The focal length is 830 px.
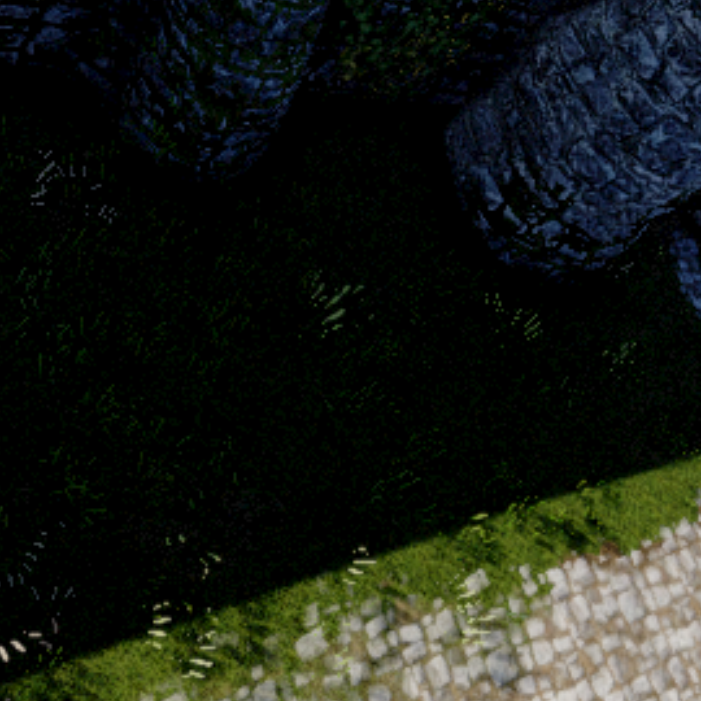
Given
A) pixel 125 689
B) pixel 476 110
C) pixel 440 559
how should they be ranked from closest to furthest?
pixel 125 689 < pixel 440 559 < pixel 476 110

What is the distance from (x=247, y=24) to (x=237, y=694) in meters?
8.31

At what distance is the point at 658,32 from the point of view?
12.3 meters

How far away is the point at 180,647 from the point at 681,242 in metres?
14.6

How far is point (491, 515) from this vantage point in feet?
44.2

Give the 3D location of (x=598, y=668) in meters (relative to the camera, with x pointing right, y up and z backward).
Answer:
(3.68, -4.47, -13.39)

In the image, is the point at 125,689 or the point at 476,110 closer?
the point at 125,689

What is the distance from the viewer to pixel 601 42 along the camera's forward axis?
1321 cm

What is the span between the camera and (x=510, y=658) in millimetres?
12790

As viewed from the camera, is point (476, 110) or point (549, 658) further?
point (476, 110)

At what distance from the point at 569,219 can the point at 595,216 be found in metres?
0.47

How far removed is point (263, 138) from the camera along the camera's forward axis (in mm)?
13074

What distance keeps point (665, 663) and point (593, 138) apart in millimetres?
8368

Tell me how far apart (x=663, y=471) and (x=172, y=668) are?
31.2ft

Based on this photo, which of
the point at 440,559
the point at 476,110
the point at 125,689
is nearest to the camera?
the point at 125,689

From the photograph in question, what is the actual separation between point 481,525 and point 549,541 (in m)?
1.29

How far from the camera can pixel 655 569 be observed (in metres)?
14.7

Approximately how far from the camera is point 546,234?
1554 centimetres

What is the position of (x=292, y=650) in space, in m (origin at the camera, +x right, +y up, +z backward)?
(-0.68, -3.49, -11.29)

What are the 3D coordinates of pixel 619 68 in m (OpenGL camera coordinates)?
(4.48, 4.70, -12.98)

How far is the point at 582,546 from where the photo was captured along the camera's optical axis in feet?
46.4

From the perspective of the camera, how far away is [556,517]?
1410cm
